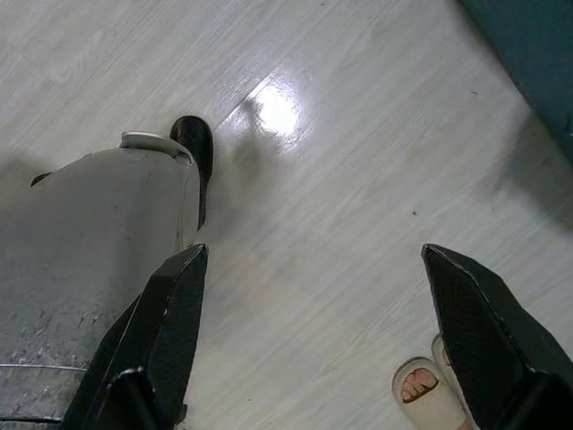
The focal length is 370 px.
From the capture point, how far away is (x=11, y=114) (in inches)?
22.75

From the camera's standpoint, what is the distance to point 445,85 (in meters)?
0.629

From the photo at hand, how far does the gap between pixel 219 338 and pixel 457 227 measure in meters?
0.501

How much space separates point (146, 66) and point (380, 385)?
75.1 cm

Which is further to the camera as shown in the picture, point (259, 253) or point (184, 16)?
point (259, 253)

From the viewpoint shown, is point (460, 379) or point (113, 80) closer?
point (460, 379)

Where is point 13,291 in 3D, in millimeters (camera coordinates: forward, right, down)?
(99, -73, 20)

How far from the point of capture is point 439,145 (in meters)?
0.657

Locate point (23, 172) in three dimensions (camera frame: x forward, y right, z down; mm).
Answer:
(603, -431, -69)

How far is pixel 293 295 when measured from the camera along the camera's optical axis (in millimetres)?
710

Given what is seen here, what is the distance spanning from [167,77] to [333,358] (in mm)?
608

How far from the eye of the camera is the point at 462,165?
671 millimetres

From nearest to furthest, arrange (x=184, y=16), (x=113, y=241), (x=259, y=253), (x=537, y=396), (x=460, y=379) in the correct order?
(x=537, y=396), (x=460, y=379), (x=113, y=241), (x=184, y=16), (x=259, y=253)

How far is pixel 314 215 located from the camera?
0.670 m

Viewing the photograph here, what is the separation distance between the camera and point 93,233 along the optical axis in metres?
0.121

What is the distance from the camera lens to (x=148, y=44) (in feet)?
1.863

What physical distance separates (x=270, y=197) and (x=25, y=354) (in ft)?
1.866

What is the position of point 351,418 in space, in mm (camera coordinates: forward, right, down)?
(800, 139, 436)

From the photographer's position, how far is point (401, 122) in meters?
0.639

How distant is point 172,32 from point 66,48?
0.163m

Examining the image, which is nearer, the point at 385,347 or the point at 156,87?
the point at 156,87

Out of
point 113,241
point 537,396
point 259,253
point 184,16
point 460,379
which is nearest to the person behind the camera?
point 537,396
